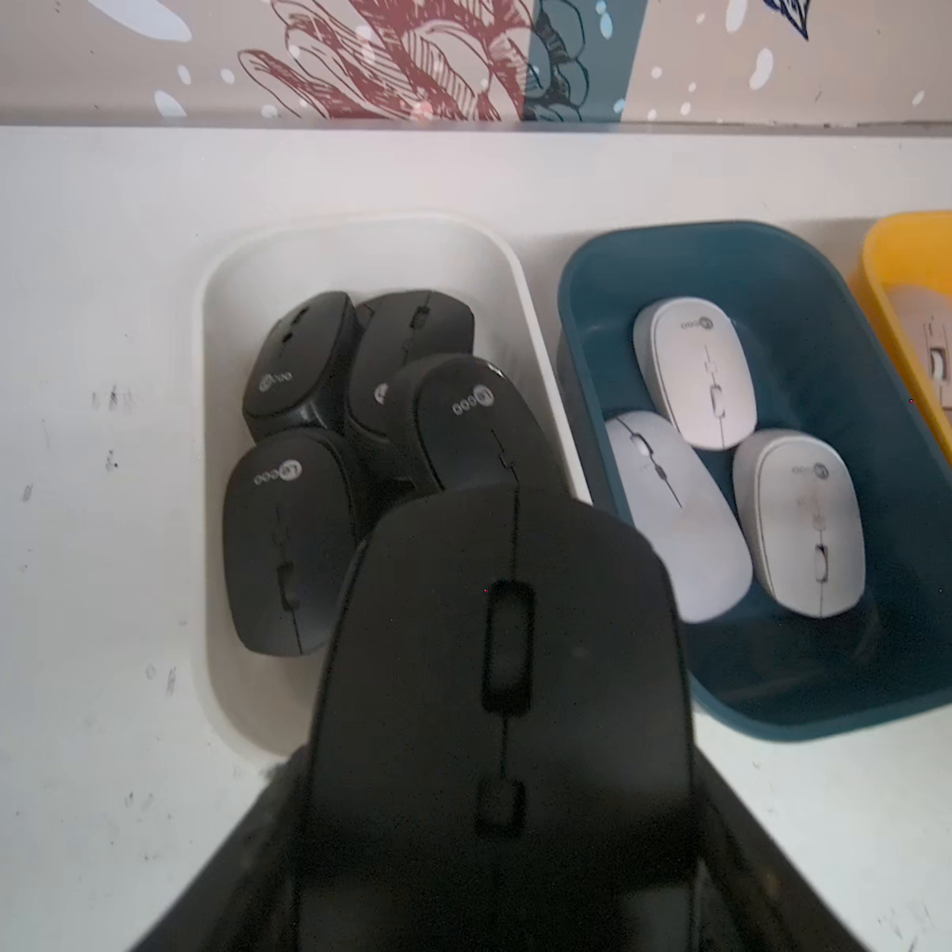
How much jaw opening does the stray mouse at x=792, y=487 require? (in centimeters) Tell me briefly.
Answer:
Just about 6.1 cm.
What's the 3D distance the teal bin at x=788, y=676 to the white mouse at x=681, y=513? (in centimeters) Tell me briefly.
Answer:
I'd say 9.3 cm.
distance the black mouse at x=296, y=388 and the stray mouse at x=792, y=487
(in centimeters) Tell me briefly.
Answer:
It's about 25.9 cm.
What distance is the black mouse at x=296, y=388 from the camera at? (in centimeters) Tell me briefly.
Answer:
Looks like 26.5 cm.
